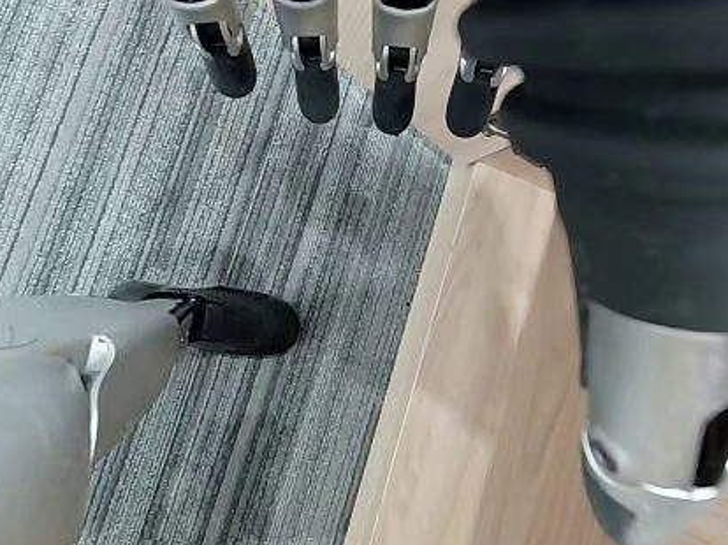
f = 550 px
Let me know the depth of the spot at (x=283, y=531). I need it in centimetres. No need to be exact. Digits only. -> 59
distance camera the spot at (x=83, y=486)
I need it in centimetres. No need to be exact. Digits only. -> 18
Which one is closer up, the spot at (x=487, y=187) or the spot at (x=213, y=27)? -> spot at (x=213, y=27)
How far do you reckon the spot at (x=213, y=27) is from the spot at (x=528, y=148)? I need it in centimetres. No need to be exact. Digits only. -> 12
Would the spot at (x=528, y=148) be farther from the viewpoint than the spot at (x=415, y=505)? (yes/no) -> no
